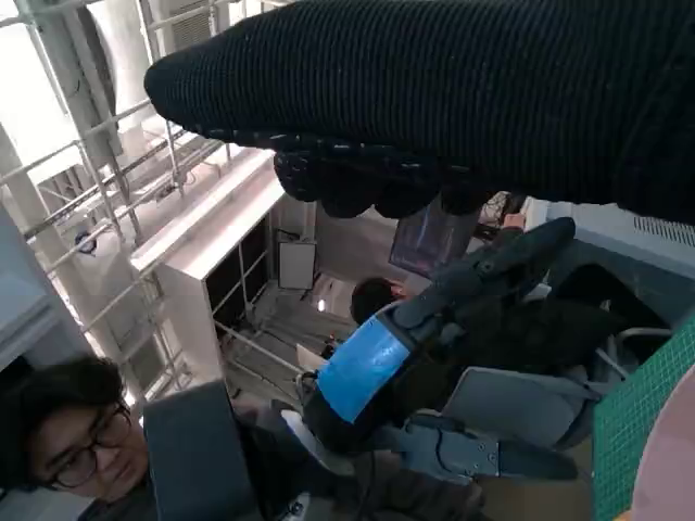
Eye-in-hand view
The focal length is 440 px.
<question>Estimate how far from the lens the person seen at column 76, row 445 is.</question>
<answer>54.5 cm</answer>
<question>Now find how far the spot at pixel column 659, row 167 is from the person seen at column 76, row 445.</question>
<answer>66.4 cm</answer>
<question>what's the real distance the spot at pixel column 225, row 114 to the spot at pixel column 569, row 130</question>
<answer>6.1 cm</answer>
<question>How far off is the spot at pixel column 569, row 130 from whoever took this picture?</question>
<answer>6.8 cm</answer>
